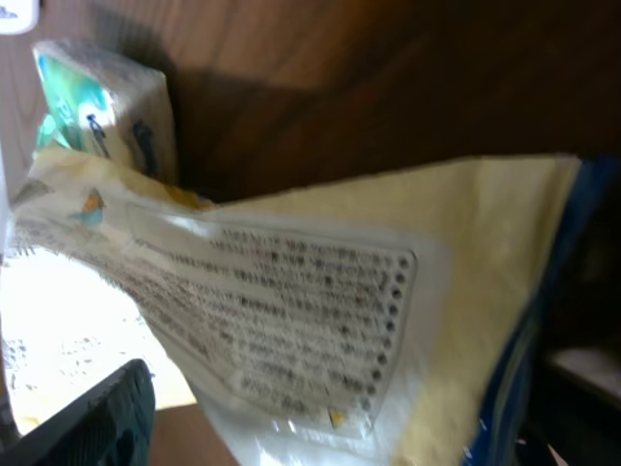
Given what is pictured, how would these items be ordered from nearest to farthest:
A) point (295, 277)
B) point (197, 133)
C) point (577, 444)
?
point (577, 444)
point (295, 277)
point (197, 133)

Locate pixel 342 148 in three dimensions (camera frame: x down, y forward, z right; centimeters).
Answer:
(-2.2, 11.1, 0.8)

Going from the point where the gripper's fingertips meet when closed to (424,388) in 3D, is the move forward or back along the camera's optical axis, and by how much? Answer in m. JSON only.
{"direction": "back", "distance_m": 0.021}

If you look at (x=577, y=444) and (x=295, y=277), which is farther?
(x=295, y=277)

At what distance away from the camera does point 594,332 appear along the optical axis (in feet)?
0.255

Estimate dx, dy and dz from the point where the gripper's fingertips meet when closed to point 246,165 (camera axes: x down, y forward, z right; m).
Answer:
(-0.058, 0.051, -0.020)

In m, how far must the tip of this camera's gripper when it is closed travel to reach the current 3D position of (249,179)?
0.077

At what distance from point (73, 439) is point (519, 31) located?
99 mm

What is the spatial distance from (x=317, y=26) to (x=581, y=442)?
10.0 cm

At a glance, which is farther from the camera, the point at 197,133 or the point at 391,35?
the point at 197,133

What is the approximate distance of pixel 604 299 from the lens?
0.075m

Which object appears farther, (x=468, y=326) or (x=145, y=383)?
(x=145, y=383)

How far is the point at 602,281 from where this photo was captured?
7.5 centimetres

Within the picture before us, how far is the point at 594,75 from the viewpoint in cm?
6.7

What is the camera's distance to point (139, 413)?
8.7 centimetres

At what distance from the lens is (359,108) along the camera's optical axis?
0.337 feet

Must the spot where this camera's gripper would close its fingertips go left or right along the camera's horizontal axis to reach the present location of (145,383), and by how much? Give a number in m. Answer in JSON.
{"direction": "left", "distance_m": 0.035}

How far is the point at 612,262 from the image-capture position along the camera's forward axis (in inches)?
2.87

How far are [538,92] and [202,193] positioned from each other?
5.21 inches

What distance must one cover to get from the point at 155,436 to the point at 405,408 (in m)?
0.380

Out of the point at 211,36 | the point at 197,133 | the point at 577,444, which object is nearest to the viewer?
the point at 577,444

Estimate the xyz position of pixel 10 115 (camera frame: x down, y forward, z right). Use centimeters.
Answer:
(-12.5, 43.8, -32.0)

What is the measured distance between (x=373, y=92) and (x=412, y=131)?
14 millimetres

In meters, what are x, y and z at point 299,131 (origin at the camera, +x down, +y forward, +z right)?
(-0.029, 0.121, -0.003)

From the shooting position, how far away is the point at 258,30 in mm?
121

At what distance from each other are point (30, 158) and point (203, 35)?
382 millimetres

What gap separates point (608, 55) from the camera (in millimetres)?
65
